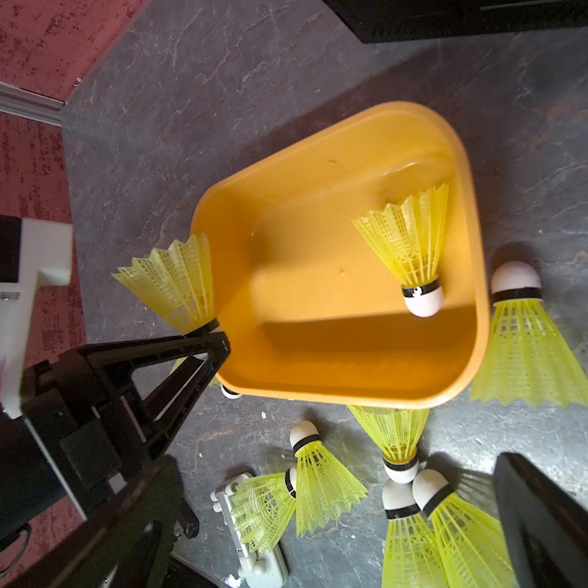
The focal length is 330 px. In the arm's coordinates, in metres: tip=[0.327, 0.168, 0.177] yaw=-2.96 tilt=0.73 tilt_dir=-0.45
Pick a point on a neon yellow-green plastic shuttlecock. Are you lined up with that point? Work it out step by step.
Neon yellow-green plastic shuttlecock: pixel (529, 368)
Spot straight below the gripper: (447, 381)
Gap right in the image ~ 0.036 m
Gap up in the image ~ 0.009 m
Image right, in the arm's axes = (cos(yaw), sin(yaw)) = (cos(-2.96), sin(-2.96)) = (-0.984, -0.181)
Image up, in the arm's axes = (-sin(yaw), cos(yaw)) = (0.181, -0.984)
Move = gap right * image right + gap up * image up = 0.036 * (-0.984, -0.181) + 0.009 * (0.181, -0.984) = (-0.034, -0.015) m
Target = tip + move = (0.327, 0.168) + (-0.034, -0.015) = (0.293, 0.153) m
Distance to move = sqrt((-0.034)**2 + (-0.015)**2) = 0.037 m
Lined up (within 0.02 m)? 0.037 >= 0.02, so no
